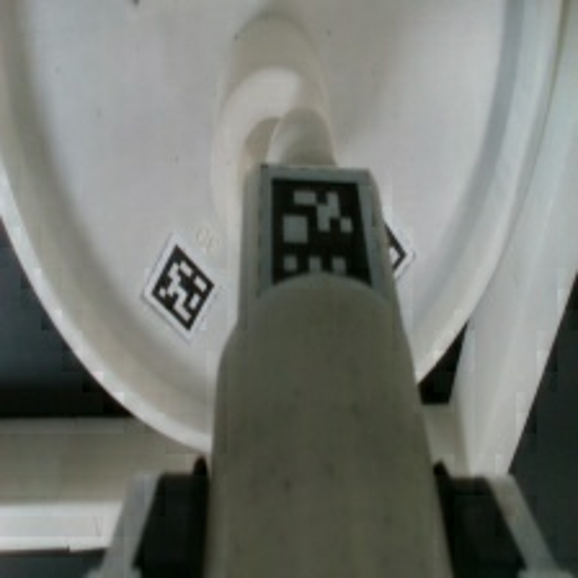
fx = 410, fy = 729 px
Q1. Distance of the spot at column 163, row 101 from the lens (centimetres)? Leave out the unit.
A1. 15

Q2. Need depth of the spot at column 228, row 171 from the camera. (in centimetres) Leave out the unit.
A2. 14

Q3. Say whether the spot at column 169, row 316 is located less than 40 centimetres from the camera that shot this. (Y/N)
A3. Y

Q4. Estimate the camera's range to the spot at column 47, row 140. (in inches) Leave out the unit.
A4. 6

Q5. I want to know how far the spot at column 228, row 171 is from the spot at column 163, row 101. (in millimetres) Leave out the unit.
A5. 31

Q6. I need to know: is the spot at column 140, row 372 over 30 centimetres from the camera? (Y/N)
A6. N

